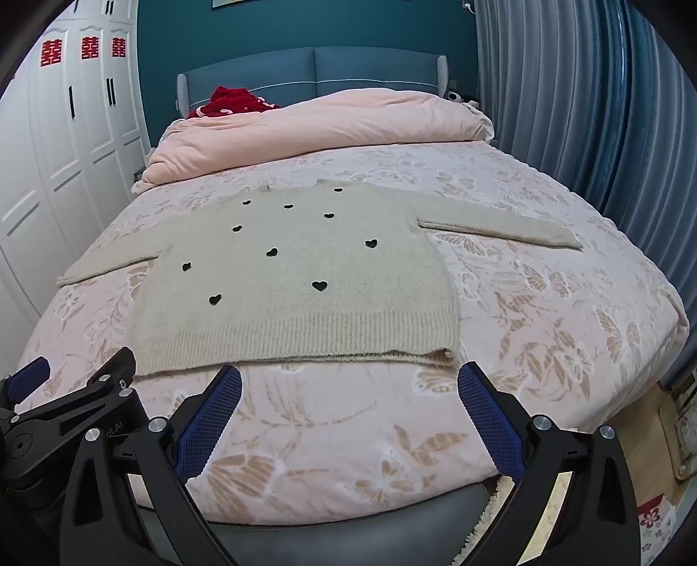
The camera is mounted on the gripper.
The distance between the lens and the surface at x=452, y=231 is 19.6 in.
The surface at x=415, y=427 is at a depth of 9.1 in.
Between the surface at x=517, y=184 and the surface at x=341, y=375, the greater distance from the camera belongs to the surface at x=517, y=184.
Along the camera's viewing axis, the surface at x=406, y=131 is 43.0 in out.
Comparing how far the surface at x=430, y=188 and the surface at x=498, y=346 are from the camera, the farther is the surface at x=430, y=188.
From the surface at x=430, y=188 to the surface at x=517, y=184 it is 15.2 in.
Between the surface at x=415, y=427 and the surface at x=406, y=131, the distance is 49.3 in.
